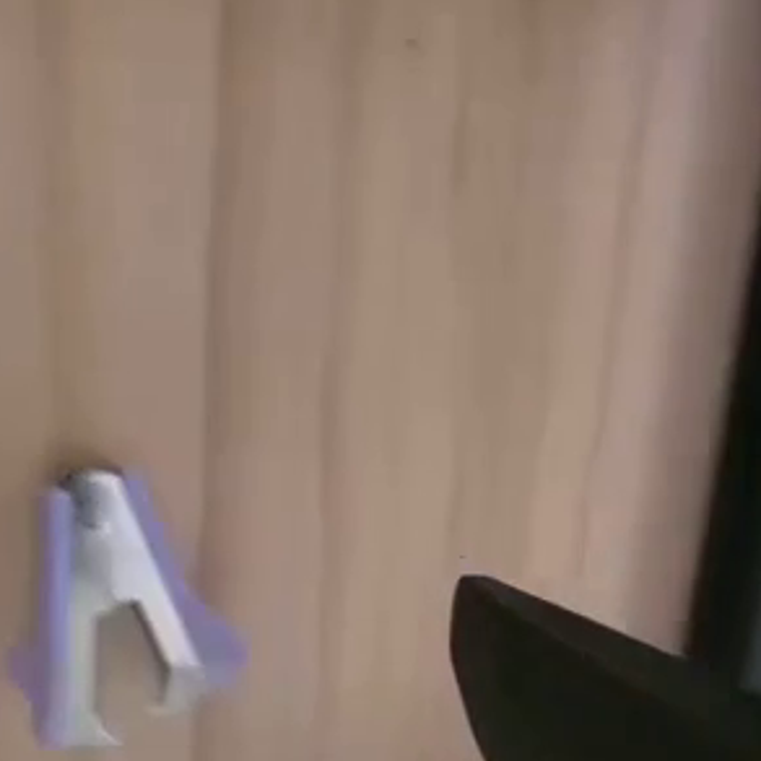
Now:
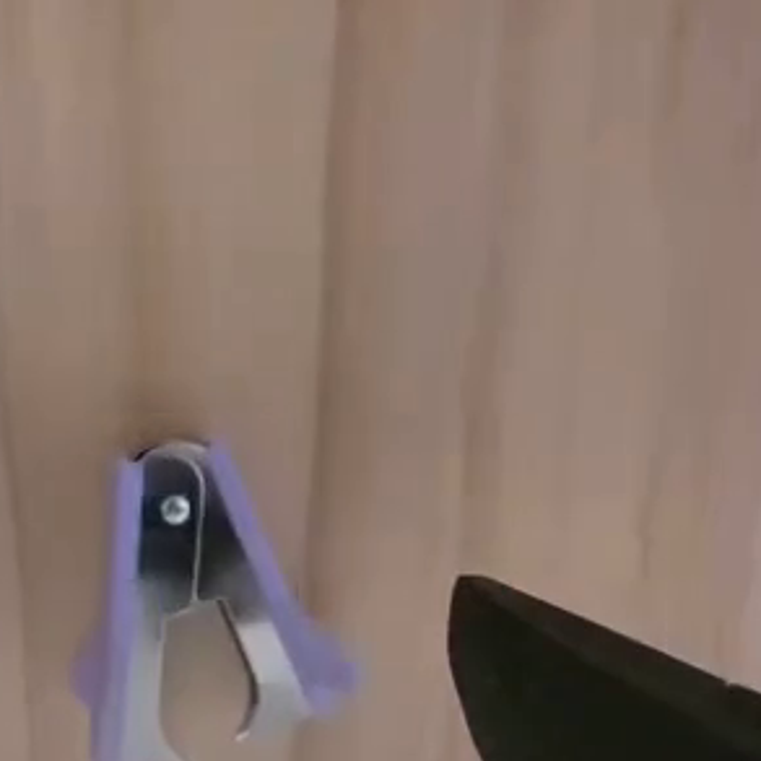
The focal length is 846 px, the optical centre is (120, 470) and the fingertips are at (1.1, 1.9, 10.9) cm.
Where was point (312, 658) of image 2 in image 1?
[210, 642]
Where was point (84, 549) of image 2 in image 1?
[16, 558]
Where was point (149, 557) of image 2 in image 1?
[78, 562]
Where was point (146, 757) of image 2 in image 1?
[82, 732]
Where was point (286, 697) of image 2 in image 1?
[191, 675]
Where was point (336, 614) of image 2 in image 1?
[227, 605]
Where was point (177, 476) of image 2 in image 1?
[100, 492]
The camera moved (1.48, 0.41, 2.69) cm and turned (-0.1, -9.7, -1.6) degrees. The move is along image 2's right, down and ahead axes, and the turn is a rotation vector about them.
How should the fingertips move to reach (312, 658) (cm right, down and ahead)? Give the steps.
Same point in image 1: (210, 642)
Lens distortion: small
Without the rotation = (210, 642) rotated by (0.1, 9.7, 1.6) degrees = (354, 651)
Disparity in x = 354 - 312 = 42 px
Pixels from centre = 354 - 120 = 234 px
Depth = (focal length · move right - pixels from centre · move ahead) / disparity = (846 · 1.48 - 234 · 2.69) / 42 = (1252.08 - 629.46) / 42 = 622.62 / 42 = 14.8 cm
Right of the camera = (x - centre x) · depth / focal length = (312 - 120) · 14.8 / 846 = 3.4 cm
Down from the camera = (y - centre y) · depth / focal length = (658 - 470) · 14.8 / 846 = 3.3 cm
Offset = (right, down, depth) - fingertips = (3.4, 3.3, 14.8) - (1.1, 1.9, 10.9) = (2.3, 1.4, 3.9) cm
Between the fingers? no
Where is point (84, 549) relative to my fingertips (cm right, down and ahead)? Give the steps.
Same point in image 1: (16, 558)
Lens distortion: small
Without the rotation = (16, 558) rotated by (0.1, 9.7, 1.6) degrees = (157, 555)
Disparity in x = 157 - 84 = 73 px
Pixels from centre = 157 - 120 = 37 px
Depth = (focal length · move right - pixels from centre · move ahead) / disparity = (846 · 1.48 - 37 · 2.69) / 73 = (1252.08 - 99.53) / 73 = 1152.55 / 73 = 15.8 cm
Right of the camera = (x - centre x) · depth / focal length = (84 - 120) · 15.8 / 846 = -0.7 cm
Down from the camera = (y - centre y) · depth / focal length = (549 - 470) · 15.8 / 846 = 1.5 cm
Offset = (right, down, depth) - fingertips = (-0.7, 1.5, 15.8) - (1.1, 1.9, 10.9) = (-1.8, -0.4, 4.9) cm
Between the fingers? no
